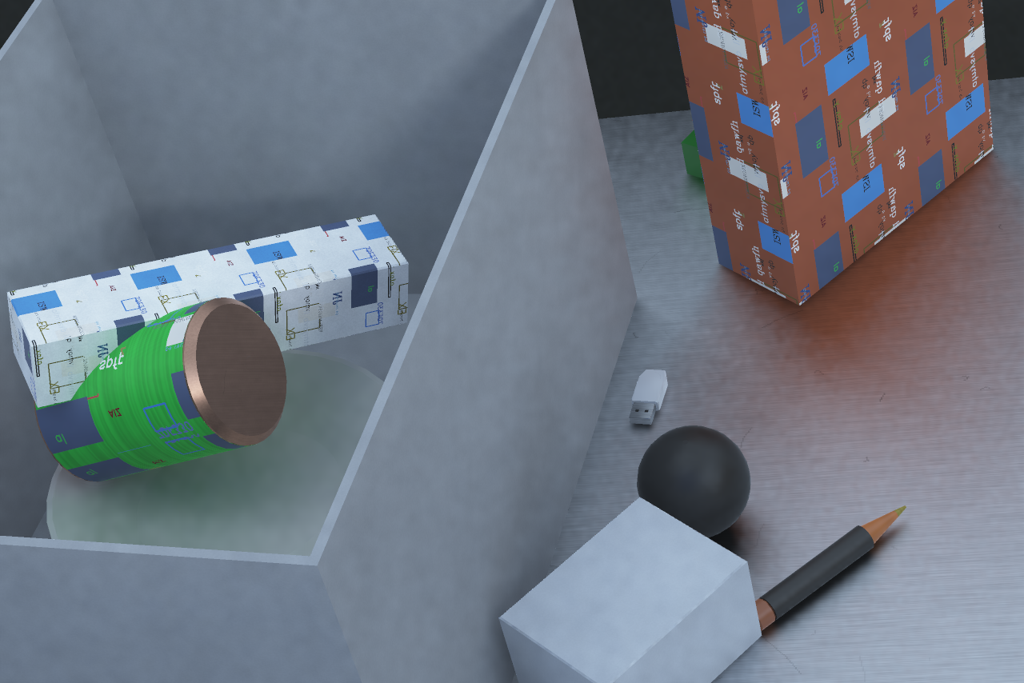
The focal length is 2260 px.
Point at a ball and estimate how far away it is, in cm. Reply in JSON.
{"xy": [696, 478], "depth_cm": 109.8}
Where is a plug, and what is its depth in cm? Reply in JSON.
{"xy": [648, 396], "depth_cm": 121.0}
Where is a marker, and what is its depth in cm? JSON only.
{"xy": [822, 569], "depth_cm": 108.9}
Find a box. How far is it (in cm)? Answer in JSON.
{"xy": [258, 274], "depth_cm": 113.8}
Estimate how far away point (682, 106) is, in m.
1.82
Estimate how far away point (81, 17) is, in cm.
123.9
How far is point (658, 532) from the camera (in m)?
1.07
